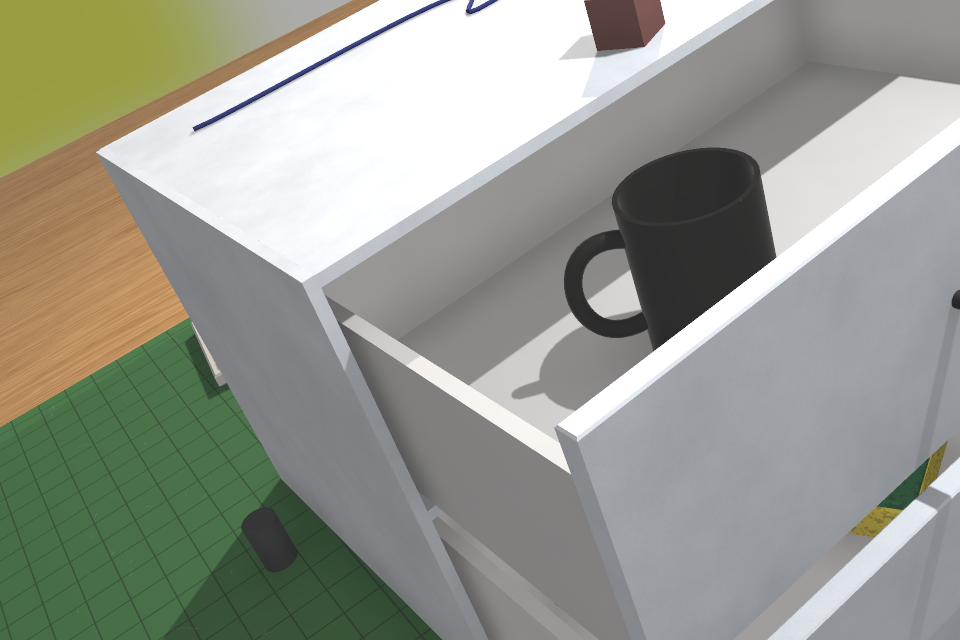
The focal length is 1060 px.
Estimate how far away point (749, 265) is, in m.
0.525
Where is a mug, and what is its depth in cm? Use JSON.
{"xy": [681, 250], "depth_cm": 51.5}
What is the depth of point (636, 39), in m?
0.559
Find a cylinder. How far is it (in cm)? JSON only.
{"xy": [269, 539], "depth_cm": 76.4}
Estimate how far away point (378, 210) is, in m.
0.500
